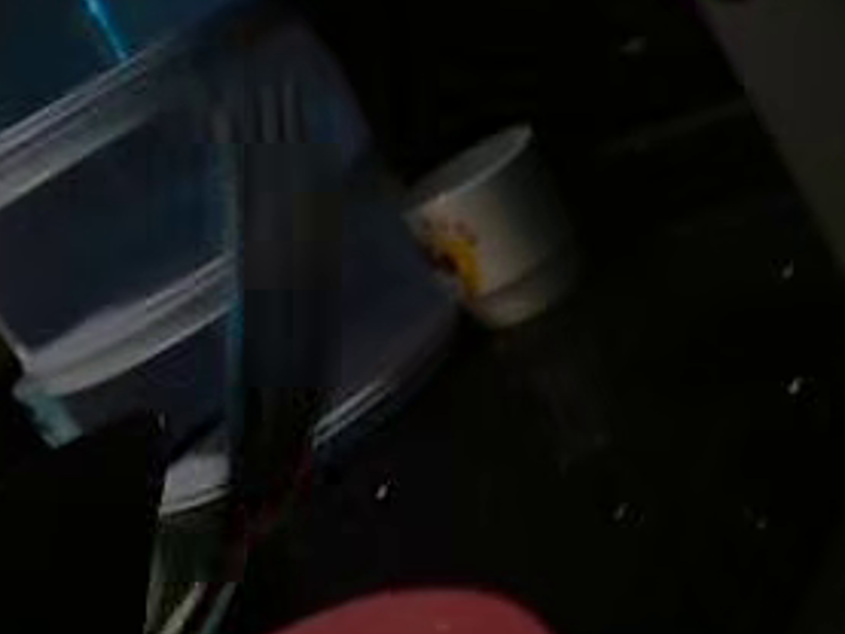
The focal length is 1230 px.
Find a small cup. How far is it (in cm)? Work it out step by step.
Position in the image: (489, 220)
Edge pixels: (437, 264), (560, 203)
Apparent span = sqrt((560 - 437)^2 + (264 - 203)^2) = 137 px
Real span: about 7.0 cm
Depth = focal length * real span / apparent span = 1230 * 7.0 / 137 = 62.8 cm
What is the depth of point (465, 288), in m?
0.638
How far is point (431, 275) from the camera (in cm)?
65.9
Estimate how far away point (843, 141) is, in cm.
39.3
